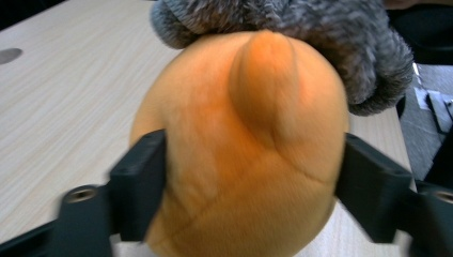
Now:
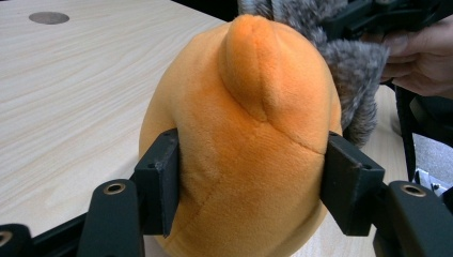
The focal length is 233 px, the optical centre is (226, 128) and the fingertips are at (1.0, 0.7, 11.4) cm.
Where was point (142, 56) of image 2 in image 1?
[103, 68]
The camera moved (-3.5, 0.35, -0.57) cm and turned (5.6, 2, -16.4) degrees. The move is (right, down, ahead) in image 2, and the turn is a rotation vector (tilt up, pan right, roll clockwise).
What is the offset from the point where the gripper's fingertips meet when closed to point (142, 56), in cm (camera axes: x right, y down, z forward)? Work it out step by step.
In image 1: (103, 68)
Lens distortion: small
With the camera's turn undone = (103, 68) rotated by (-5.6, -2, 16.4) degrees = (115, 58)
Shift in x = 115 - 142 = -27 px
Pixels from centre = 115 - 226 = -111 px
Depth = (focal length · move right - pixels from centre · move ahead) / shift = (233 · (-3.5) - (-111) · (-0.57)) / (-27) = (-815.5 - 63.27) / (-27) = -878.77 / (-27) = 32.5 cm
Right of the camera = (x - centre x) · depth / focal length = (142 - 226) · 32.5 / 233 = -11.7 cm
Down from the camera = (y - centre y) · depth / focal length = (56 - 128) · 32.5 / 233 = -10.0 cm
Offset = (right, down, depth) - fingertips = (-11.7, -10.0, 32.5) - (1.0, 0.7, 11.4) = (-12.7, -10.7, 21.1) cm
Between the fingers? no
